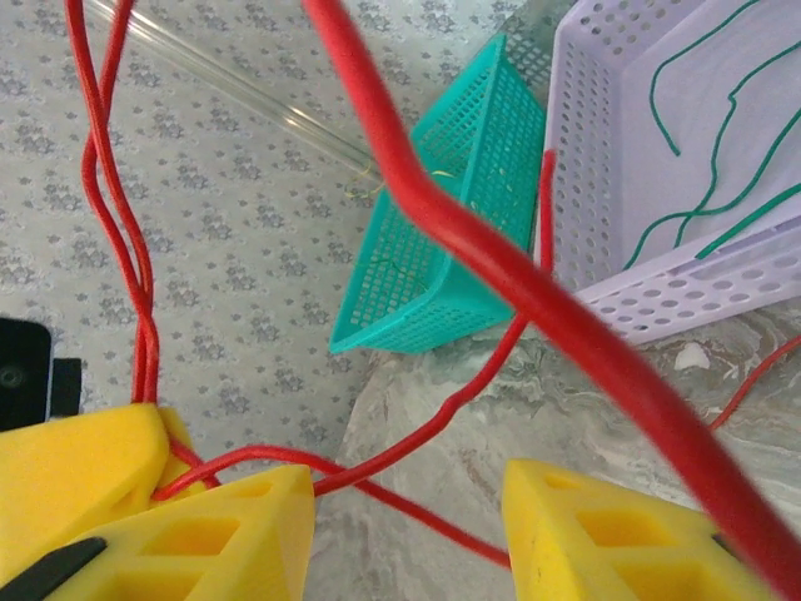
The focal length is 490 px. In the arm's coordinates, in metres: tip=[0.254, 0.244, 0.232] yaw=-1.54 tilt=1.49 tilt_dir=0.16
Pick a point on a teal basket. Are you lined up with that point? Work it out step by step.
Teal basket: pixel (398, 319)
Where the gripper would land if lowered straight down: right of the image
Gap right in the image ≈ -0.150 m
Gap up in the image ≈ 0.297 m
Image right, in the arm's axes = (cos(yaw), sin(yaw)) = (cos(-1.54), sin(-1.54)) = (0.031, -1.000)
Image up, in the arm's axes = (-sin(yaw), cos(yaw)) = (1.000, 0.031)
Move = gap right × image right + gap up × image up = -0.150 × (0.031, -1.000) + 0.297 × (1.000, 0.031) = (0.292, 0.159) m
Goal = tip + move = (0.254, 0.244) + (0.292, 0.159) = (0.546, 0.403) m
Length of the move = √(0.292² + 0.159²) = 0.332 m
Lined up (within 0.02 m)? 0.332 ≥ 0.02, so no
